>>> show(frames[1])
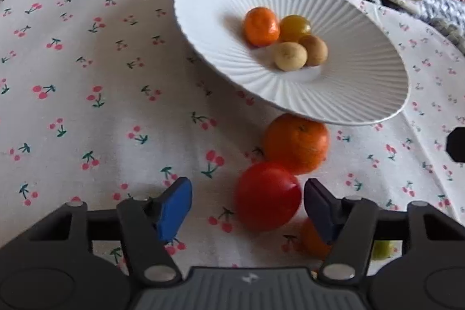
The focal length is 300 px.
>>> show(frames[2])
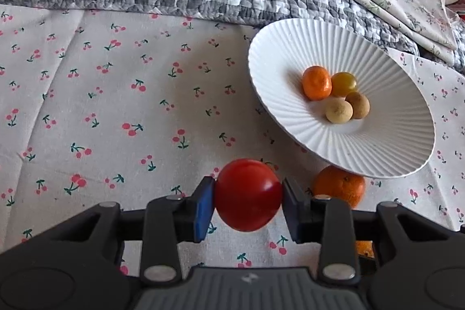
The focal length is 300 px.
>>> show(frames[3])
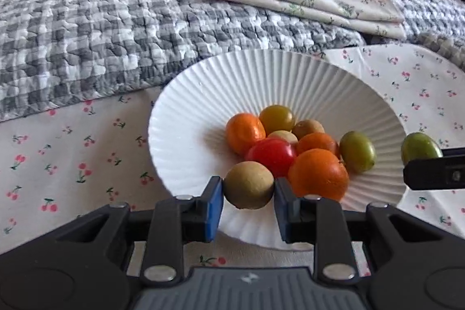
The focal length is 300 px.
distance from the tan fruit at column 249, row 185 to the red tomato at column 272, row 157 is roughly eight centimetres
